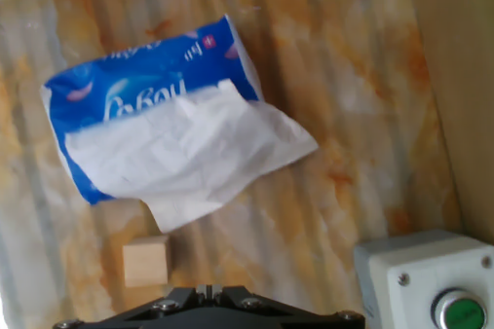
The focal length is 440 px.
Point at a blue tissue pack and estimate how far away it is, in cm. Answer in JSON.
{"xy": [155, 116], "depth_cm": 28.4}
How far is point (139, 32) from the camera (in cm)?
33.7
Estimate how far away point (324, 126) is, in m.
0.340
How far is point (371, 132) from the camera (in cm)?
34.1
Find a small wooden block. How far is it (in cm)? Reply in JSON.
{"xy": [146, 262], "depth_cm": 31.3}
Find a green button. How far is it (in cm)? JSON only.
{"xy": [465, 317], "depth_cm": 26.1}
